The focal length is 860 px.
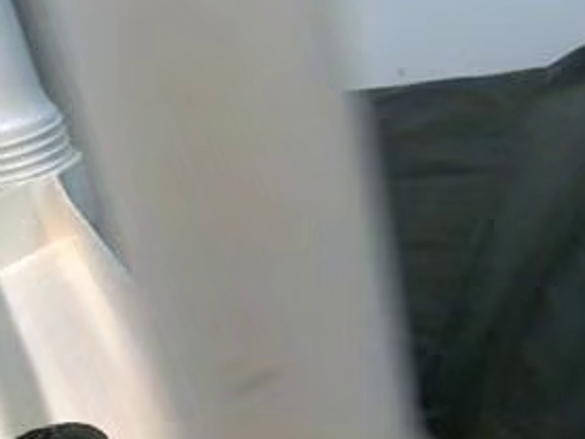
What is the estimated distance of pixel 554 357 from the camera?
313 mm

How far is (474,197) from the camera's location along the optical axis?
44.0 centimetres

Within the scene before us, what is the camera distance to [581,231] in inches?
15.60

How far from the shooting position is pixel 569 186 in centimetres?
43.0

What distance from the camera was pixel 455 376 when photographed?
30.3 centimetres

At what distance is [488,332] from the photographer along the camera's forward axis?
0.331m

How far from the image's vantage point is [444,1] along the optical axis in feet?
1.776

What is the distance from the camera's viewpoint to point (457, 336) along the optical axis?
32.9cm

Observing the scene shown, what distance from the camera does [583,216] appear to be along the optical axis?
40.7cm
